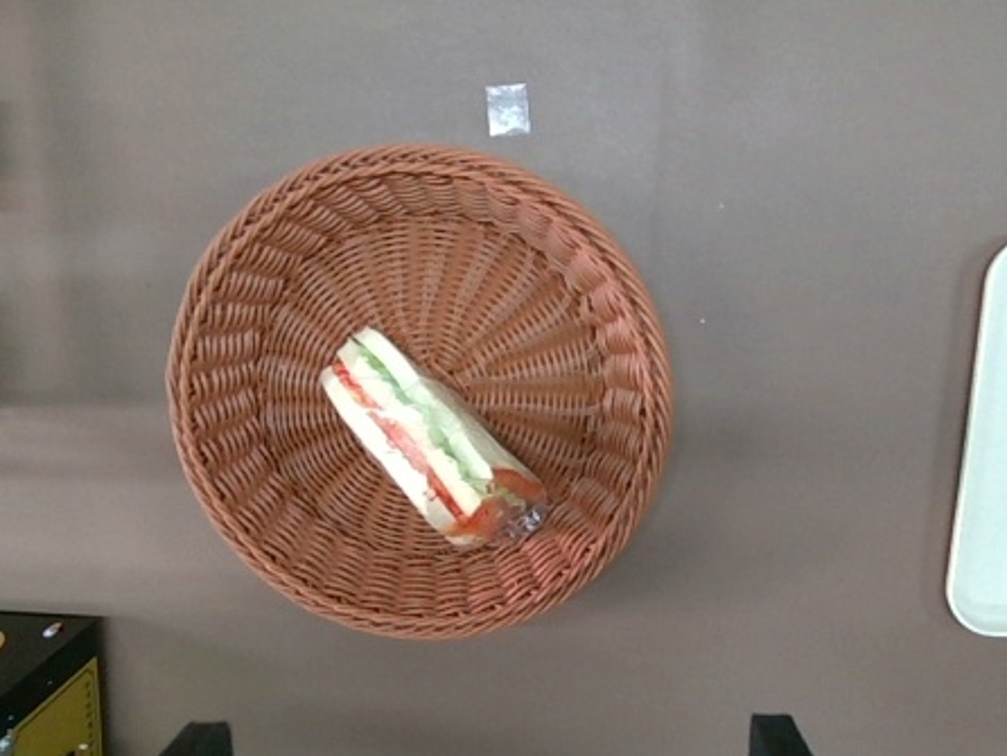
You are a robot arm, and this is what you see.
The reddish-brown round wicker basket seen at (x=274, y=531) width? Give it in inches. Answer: approx. 12 in
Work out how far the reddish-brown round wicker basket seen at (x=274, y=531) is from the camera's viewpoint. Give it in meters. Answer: approx. 0.55 m
